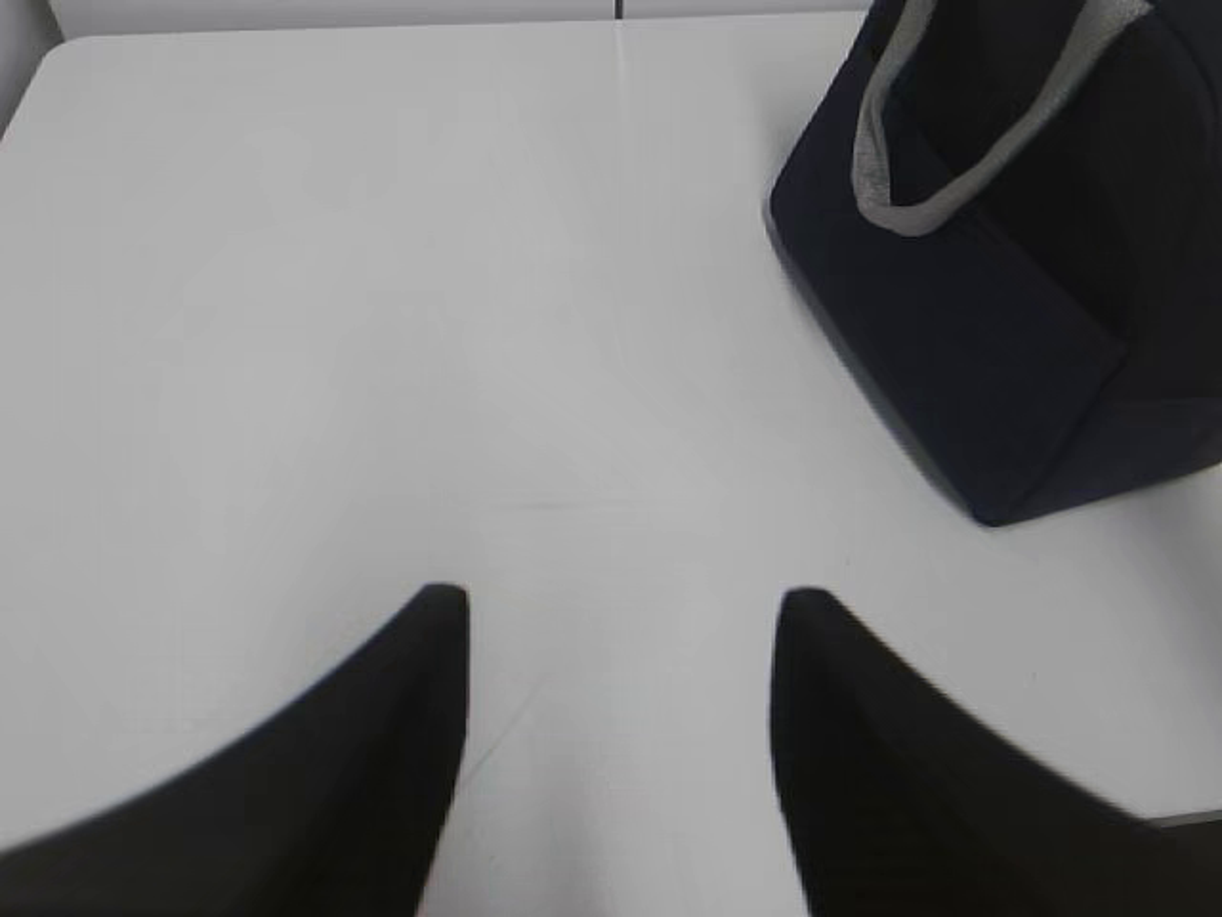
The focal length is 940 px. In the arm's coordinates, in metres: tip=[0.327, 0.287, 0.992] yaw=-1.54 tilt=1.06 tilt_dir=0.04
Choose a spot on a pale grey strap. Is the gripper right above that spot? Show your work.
Pale grey strap: pixel (909, 220)
Going straight down, the gripper lands: below the image
Error right in the image ≈ 0.120 m
Error up in the image ≈ 0.272 m
Image right, in the arm's axes = (cos(yaw), sin(yaw)) = (cos(-1.54), sin(-1.54)) = (0.031, -1.000)
Image up, in the arm's axes = (-sin(yaw), cos(yaw)) = (1.000, 0.031)
Move = error right · image right + error up · image up = 0.120 · (0.031, -1.000) + 0.272 · (1.000, 0.031) = (0.276, -0.112) m
Goal = tip + move = (0.327, 0.287) + (0.276, -0.112) = (0.603, 0.175) m
Distance to move = √(0.276² + (-0.112)²) = 0.298 m
Lined up (within 0.02 m)? 0.298 ≥ 0.02, so no
